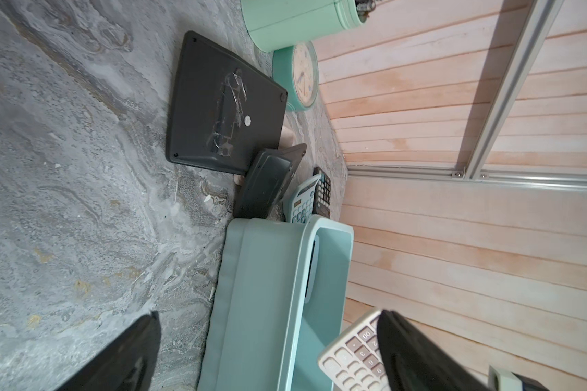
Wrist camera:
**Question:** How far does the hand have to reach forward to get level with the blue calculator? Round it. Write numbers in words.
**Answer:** Thirty-six centimetres

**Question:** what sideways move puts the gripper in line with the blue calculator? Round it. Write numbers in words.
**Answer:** Right: six centimetres

